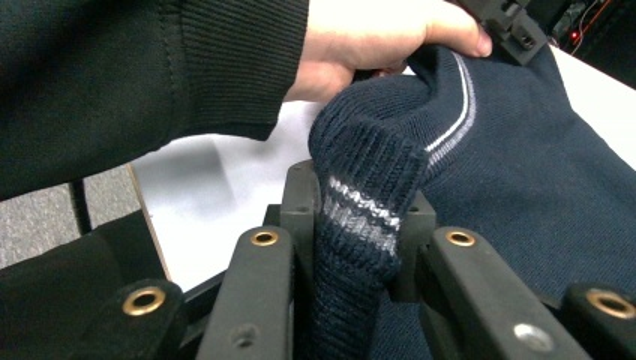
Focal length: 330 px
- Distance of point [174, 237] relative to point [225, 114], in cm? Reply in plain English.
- The distance of point [225, 114] from point [174, 237] is about 6.9 cm.
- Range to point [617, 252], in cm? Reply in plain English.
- In camera coordinates, point [617, 252] has a depth of 19.5 cm.
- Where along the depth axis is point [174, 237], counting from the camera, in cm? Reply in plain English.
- Seen from the camera, point [174, 237] lies at a depth of 16.6 cm.
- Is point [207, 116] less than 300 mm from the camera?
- Yes.
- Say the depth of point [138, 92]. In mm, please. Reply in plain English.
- Looking through the camera, point [138, 92] is about 119 mm away.
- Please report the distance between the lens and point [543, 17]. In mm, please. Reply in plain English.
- Looking through the camera, point [543, 17] is about 1280 mm away.
